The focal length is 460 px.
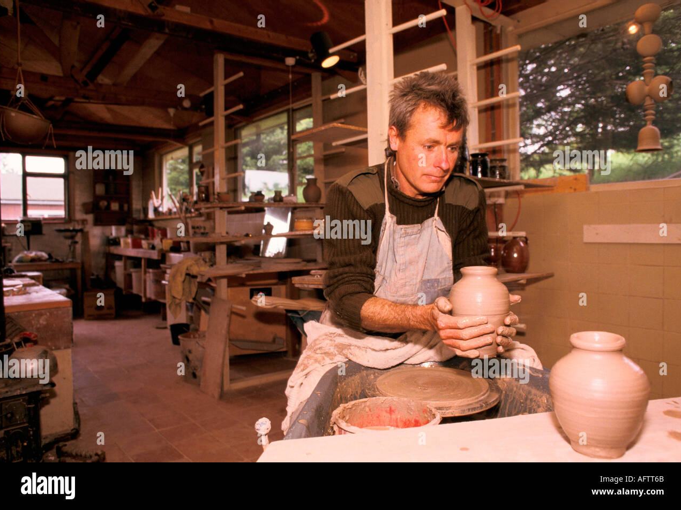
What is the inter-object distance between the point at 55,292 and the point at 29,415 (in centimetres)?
139

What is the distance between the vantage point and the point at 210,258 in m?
4.85

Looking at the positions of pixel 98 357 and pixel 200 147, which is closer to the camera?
pixel 98 357

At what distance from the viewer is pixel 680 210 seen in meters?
2.75

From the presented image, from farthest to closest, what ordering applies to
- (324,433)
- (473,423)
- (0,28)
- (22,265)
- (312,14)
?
(22,265) > (0,28) > (312,14) > (324,433) > (473,423)

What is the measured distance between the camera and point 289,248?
5686 mm

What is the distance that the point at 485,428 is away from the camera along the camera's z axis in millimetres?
1090

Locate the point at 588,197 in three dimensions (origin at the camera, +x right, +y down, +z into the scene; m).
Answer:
(1.73, -0.40, 3.19)

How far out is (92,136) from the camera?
950 centimetres

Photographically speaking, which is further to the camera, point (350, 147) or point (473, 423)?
point (350, 147)

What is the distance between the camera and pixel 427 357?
195 centimetres

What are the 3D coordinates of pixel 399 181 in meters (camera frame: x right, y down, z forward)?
(0.27, -0.33, 2.05)

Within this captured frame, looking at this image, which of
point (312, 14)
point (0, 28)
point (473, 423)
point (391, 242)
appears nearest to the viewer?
point (473, 423)

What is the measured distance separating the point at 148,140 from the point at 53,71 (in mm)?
2028

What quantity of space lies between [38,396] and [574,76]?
4.11 metres

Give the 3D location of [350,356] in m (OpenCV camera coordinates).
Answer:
(0.04, 0.42, 1.89)

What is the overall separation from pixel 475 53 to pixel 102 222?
346 inches

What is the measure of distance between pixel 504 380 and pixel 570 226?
6.46 ft

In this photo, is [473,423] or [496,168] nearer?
[473,423]

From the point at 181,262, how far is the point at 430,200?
3.21 metres

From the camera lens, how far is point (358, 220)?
2011mm

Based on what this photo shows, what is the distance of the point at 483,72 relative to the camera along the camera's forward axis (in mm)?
3782

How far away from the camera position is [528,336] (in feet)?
11.8
